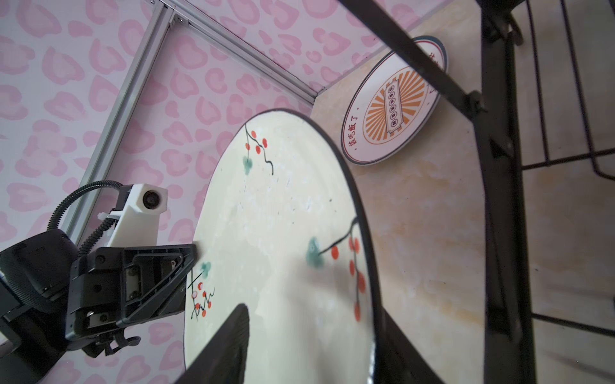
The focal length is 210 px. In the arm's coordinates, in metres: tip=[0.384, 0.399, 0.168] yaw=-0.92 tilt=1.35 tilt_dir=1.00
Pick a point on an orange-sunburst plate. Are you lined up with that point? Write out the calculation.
Orange-sunburst plate: at (392, 103)
Going straight down, the gripper lands at: (478, 340)
Offset right in the image ≈ 0.022 m (measured parallel to the ground, though from here the point appears left of the landing spot)
Offset up in the image ≈ 0.275 m
Image right, in the arm's axes = (cos(yaw), sin(yaw)) = (cos(-0.92), sin(-0.92)) = (0.606, -0.796)
Image up, in the arm's axes = (-sin(yaw), cos(yaw)) = (0.796, 0.606)
Move = offset right × image right + offset up × image up = 0.022 × (0.606, -0.796) + 0.275 × (0.796, 0.606) = (0.232, 0.149) m
Target = tip + move = (0.384, 0.399) + (0.232, 0.149) = (0.616, 0.548) m
Distance to move = √(0.232² + 0.149²) = 0.276 m
Lined up (within 0.02 m)? 0.276 ≥ 0.02, so no
